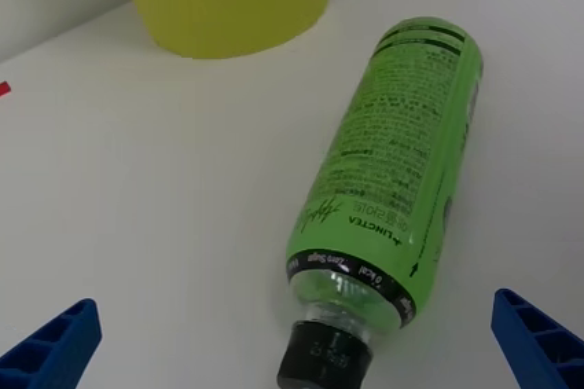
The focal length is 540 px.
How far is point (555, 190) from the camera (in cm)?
27.5
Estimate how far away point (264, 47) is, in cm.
40.9
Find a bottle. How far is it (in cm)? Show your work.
Position in the image: (367, 243)
Opposite edges: (307, 198), (444, 231)
Span in pixels = √((444 - 307)² + (231 - 198)²) = 141 px
True span ≈ 5.8 cm
Distance = focal length × true span / span in pixels = 540 × 5.8 / 141 = 22.2 cm
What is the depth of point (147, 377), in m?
0.239
